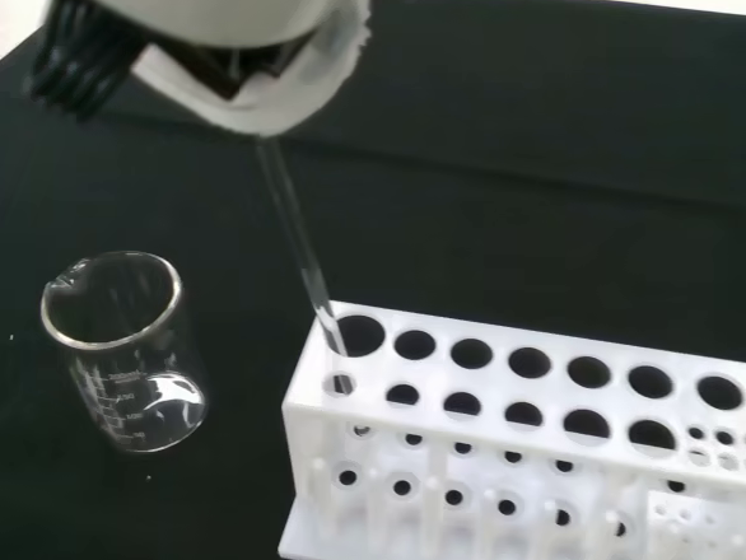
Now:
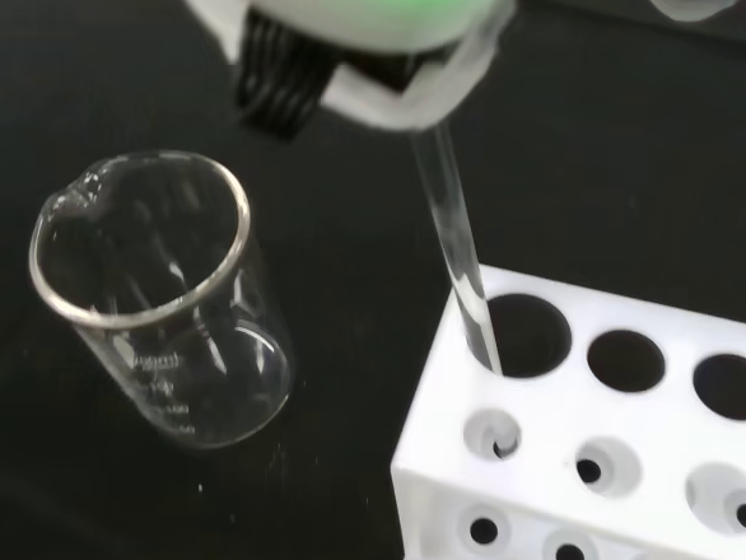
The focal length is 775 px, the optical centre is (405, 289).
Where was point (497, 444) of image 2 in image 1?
[344, 394]
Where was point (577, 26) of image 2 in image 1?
[391, 174]
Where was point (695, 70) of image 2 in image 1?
[468, 200]
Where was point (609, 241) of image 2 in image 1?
[418, 305]
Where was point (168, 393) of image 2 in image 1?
[130, 402]
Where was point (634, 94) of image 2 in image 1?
[430, 216]
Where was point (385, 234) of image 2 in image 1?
[267, 311]
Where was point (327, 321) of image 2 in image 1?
[230, 368]
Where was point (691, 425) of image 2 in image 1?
[448, 372]
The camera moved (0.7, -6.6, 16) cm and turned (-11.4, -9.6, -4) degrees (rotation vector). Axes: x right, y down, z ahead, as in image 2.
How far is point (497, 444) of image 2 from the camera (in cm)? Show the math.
Match in image 1: (344, 394)
Lens distortion: small
Corrected for the turn = (344, 394) rotated by (11.4, 9.6, 4) degrees = (473, 239)
Disparity in y = 239 − 444 = -205 px
Pixels from centre = 239 − 289 = -50 px
Depth = (focal length × move down − pixels from centre × move ahead) / disparity = (775 × (-6.6) − (-50) × 16) / (-205) = (-5115 − (-800)) / (-205) = -4315 / (-205) = 21.0 cm
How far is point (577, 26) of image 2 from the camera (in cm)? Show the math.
Match in image 1: (391, 174)
Lens distortion: small
Corrected for the turn = (391, 174) rotated by (11.4, 9.6, 4) degrees = (539, 11)
Disparity in x = 539 − 577 = -38 px
Pixels from centre = 539 − 405 = 134 px
Depth = (focal length × move right − pixels from centre × move ahead) / disparity = (775 × 0.7 − 134 × 16) / (-38) = (542.5 − 2144) / (-38) = -1601.5 / (-38) = 42.1 cm
